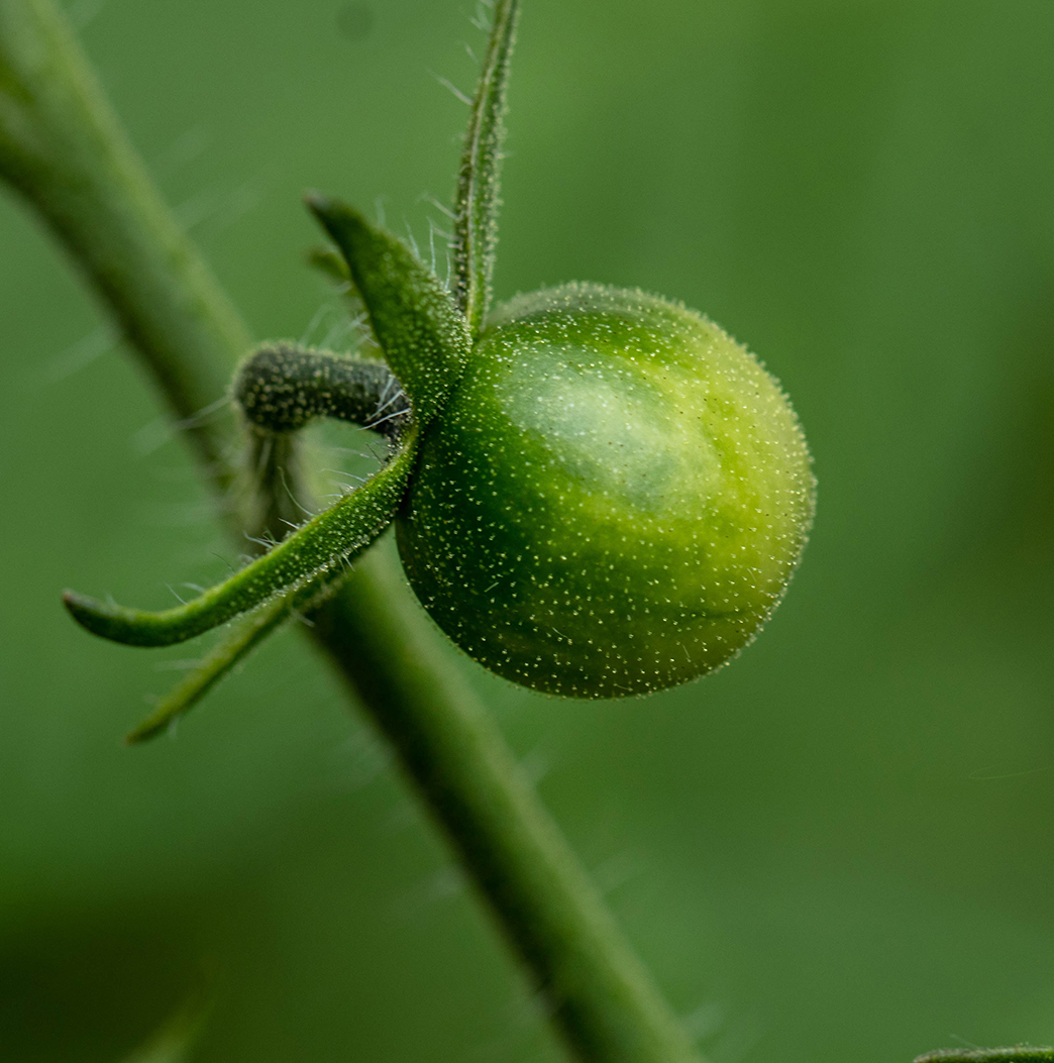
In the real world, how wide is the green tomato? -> 1.4 centimeters
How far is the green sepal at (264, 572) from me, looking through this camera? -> 6.5 centimeters
